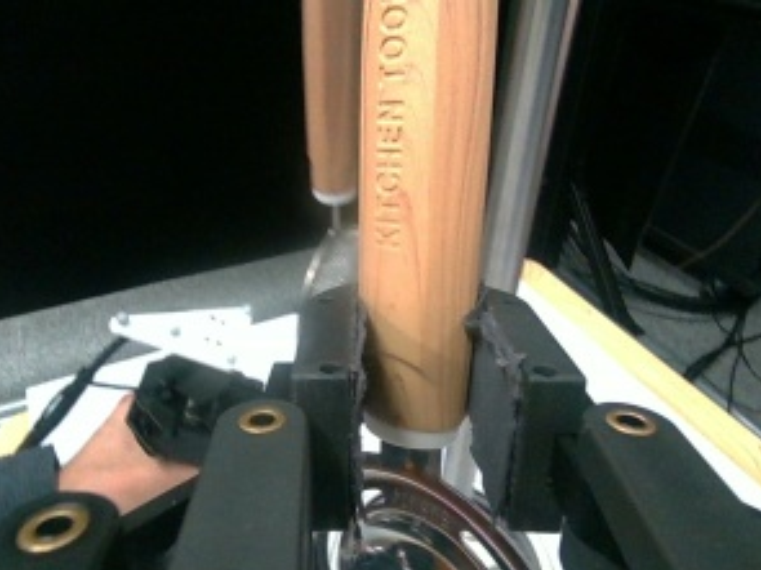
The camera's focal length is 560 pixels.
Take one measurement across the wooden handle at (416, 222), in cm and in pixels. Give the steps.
Actual span ≈ 2.1 cm
Opposite edges: (358, 219), (482, 226)
Span in pixels = √((482 − 358)² + (226 − 219)²) = 124 px
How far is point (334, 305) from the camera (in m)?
0.10
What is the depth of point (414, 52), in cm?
8.5
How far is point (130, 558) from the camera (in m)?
0.06
